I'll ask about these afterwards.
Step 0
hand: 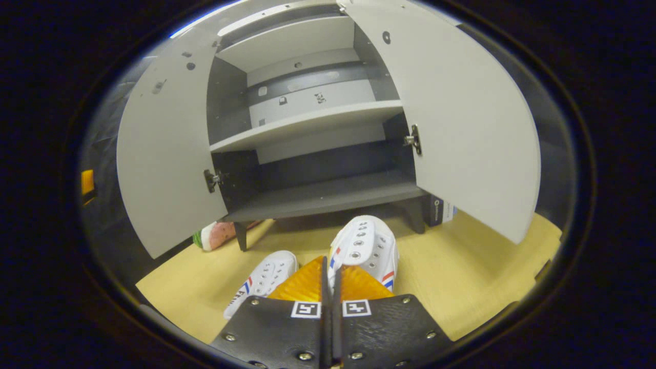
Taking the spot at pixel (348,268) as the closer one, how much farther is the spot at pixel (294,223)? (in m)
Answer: 0.390 m
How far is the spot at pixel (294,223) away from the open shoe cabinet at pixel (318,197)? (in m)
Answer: 0.199 m
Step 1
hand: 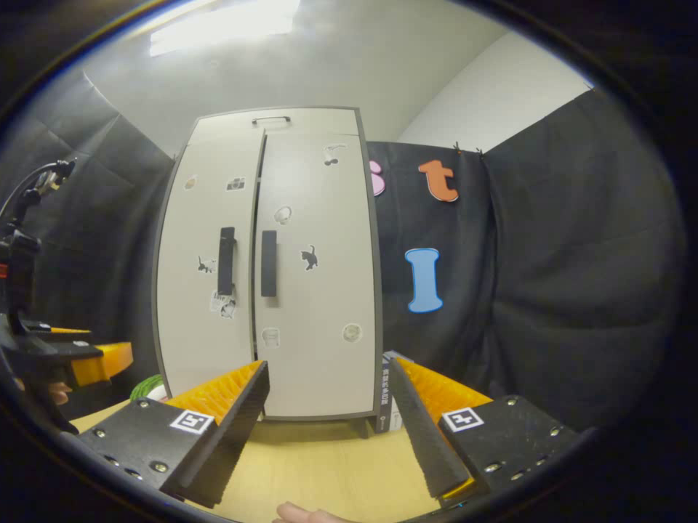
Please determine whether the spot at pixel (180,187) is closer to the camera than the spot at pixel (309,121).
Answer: Yep
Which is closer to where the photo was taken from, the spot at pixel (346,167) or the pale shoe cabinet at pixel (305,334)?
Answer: The pale shoe cabinet at pixel (305,334)
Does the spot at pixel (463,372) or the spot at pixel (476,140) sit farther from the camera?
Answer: The spot at pixel (476,140)
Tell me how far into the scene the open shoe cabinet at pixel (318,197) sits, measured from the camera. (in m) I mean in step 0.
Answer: 0.366 m
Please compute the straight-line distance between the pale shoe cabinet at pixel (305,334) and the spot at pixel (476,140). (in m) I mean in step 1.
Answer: 1.633 m
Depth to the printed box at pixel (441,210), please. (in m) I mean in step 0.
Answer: 0.338 m
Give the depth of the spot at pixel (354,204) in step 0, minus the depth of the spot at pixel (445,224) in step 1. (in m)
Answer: -0.738 m
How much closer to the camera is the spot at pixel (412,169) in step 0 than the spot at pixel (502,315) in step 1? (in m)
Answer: 0.614 m
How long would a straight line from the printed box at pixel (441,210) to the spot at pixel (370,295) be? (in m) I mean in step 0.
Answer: 0.363 m
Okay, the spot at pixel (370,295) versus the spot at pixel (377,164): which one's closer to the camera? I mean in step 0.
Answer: The spot at pixel (370,295)
